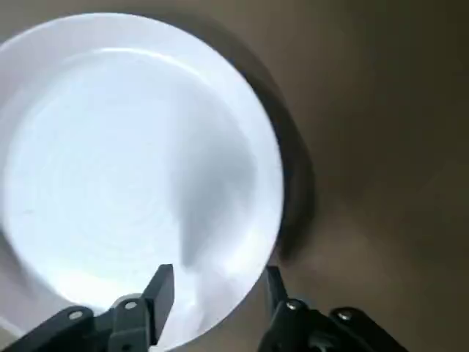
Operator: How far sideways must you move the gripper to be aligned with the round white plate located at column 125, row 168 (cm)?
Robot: 5.4 cm left or so.
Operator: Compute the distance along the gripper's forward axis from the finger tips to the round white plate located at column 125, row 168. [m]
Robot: Around 0.013 m forward.
